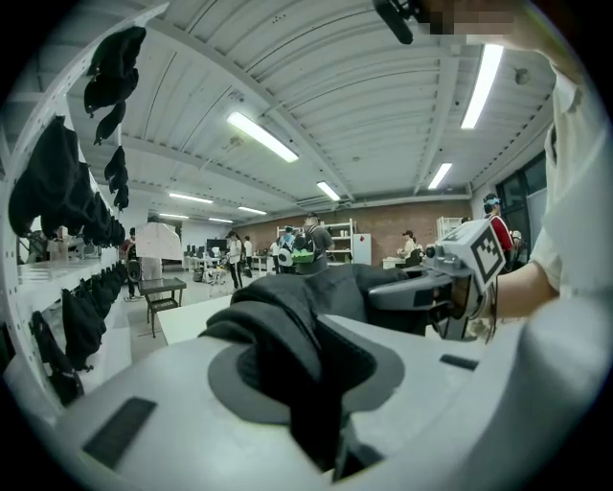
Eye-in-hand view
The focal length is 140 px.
Please verify whether the lens is less than 10 metres from the surface at (x=212, y=240).
Answer: Yes.
What's nearer the camera in this picture, the surface at (x=290, y=197) or the surface at (x=409, y=127)?
Answer: The surface at (x=409, y=127).
Tell me the distance from the viewpoint to the surface at (x=365, y=168). Use m.
Answer: 2.88 metres.
How far off is the surface at (x=280, y=157) from whoever took this picture in m?
Answer: 2.55 metres.
I want to know how far the surface at (x=297, y=165) is from the camera. Use m.
Answer: 2.87 metres.
